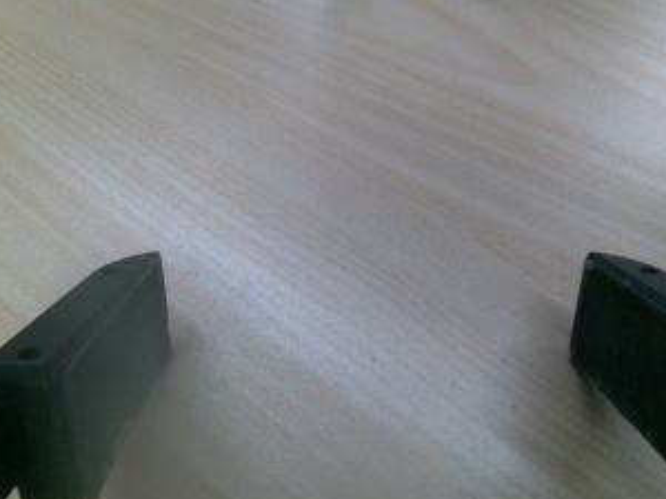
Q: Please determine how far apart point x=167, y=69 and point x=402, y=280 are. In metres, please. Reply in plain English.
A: Roughly 0.093 m in a straight line.
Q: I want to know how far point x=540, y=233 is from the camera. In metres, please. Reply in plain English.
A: About 0.116 m.
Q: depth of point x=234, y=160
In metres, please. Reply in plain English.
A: Maybe 0.125 m.
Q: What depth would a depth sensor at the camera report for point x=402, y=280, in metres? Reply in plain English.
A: The camera is 0.110 m from point x=402, y=280.
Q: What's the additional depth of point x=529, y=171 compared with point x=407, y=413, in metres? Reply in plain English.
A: Approximately 0.028 m.
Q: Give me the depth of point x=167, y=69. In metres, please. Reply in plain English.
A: 0.140 m from the camera.
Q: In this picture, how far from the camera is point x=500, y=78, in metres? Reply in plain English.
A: It's 0.140 m away.
